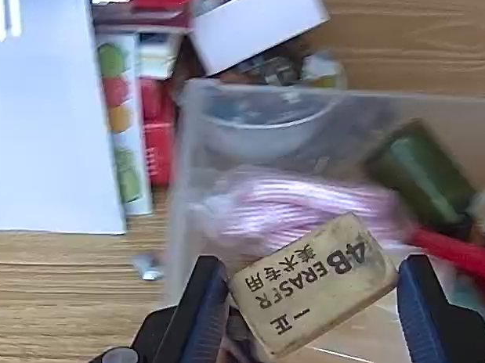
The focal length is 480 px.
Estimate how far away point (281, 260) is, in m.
0.122
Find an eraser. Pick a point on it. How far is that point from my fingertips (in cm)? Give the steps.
Where the fingertips would meet: pixel (314, 274), depth ≈ 13.1 cm
Eraser: pixel (311, 297), depth ≈ 11.6 cm
Forward = object depth − fingertip depth = 11.6 − 13.1 = -1.5 cm
Right of the fingertips ≈ -0.1 cm
Down from the fingertips ≈ 0.2 cm
Straight-line distance = √(forward² + right² + down²) = √((-1.5)² + (-0.1)² + 0.2²) = 1.5 cm
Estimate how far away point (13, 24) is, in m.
0.125
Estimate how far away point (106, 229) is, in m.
0.251
